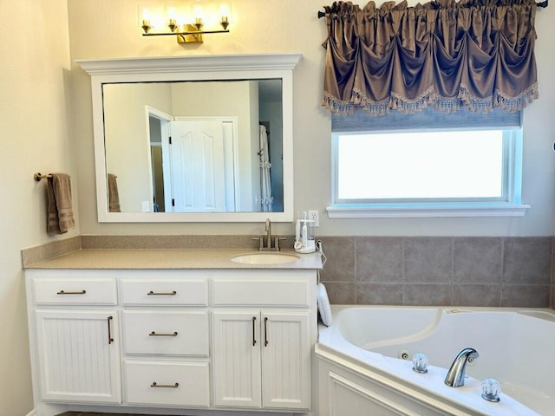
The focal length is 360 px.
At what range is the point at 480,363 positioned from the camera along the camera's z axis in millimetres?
2156

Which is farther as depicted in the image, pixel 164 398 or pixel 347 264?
pixel 347 264

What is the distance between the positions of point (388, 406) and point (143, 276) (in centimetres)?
140

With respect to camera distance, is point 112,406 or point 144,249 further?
point 144,249

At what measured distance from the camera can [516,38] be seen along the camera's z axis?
2.14 m

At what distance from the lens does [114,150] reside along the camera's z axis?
8.29 ft

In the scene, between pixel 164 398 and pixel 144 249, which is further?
pixel 144 249

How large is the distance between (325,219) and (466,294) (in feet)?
3.43

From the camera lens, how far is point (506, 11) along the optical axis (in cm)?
214

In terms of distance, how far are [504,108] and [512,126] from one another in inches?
6.5

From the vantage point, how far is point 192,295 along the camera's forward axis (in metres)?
1.98

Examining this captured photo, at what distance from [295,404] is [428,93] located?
6.51 feet

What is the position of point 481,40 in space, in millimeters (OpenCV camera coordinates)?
(1229, -1010, 2152)

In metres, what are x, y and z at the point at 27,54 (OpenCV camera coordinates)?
(-1.45, -0.89, 2.07)

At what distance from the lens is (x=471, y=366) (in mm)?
2137

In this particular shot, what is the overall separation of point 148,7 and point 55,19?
60 centimetres

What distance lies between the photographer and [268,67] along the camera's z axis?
7.66 ft

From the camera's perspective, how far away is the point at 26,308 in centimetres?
205

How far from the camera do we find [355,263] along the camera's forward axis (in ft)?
7.89

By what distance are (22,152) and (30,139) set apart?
109 millimetres

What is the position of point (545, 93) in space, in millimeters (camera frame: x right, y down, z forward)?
(1678, -718, 2236)
